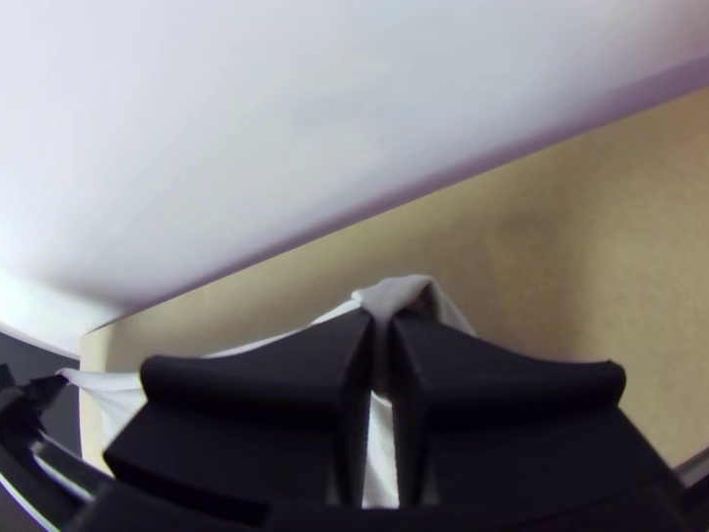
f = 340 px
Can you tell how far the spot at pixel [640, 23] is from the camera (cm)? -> approx. 9.8 centimetres
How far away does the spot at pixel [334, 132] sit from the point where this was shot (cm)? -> approx. 18.0 centimetres
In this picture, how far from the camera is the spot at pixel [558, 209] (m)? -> approx. 0.153 metres
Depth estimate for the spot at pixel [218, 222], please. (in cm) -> approx. 24.8 centimetres
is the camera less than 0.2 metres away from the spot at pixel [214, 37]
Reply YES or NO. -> YES
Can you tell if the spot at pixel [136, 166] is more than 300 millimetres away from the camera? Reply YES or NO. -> NO
